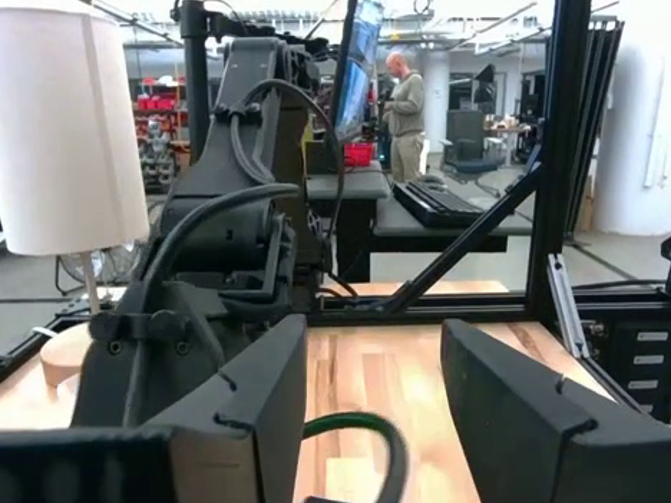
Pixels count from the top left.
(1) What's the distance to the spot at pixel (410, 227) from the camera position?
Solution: Its depth is about 1.002 m.
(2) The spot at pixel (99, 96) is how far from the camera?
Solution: Maybe 0.478 m.
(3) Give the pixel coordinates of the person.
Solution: (407, 101)
